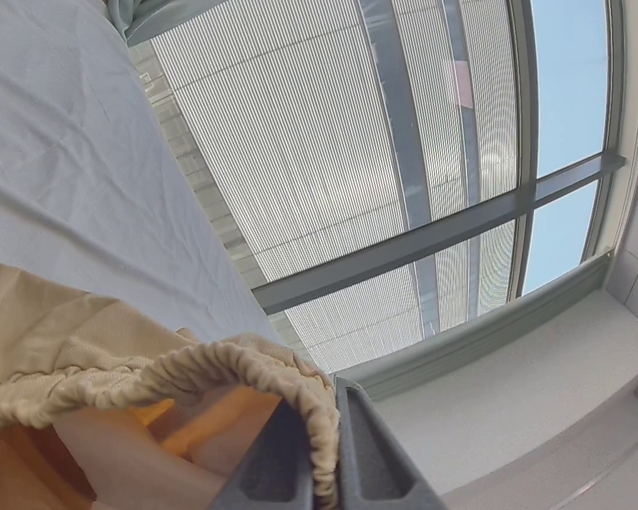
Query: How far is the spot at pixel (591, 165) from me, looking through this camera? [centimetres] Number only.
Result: 157.7
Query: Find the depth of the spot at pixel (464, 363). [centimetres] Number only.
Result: 210.7
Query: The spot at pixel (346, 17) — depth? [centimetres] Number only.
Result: 92.6
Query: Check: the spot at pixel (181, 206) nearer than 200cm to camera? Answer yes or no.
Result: yes
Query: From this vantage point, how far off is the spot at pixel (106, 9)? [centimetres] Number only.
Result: 61.6
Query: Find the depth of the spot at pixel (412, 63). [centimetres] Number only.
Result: 107.8
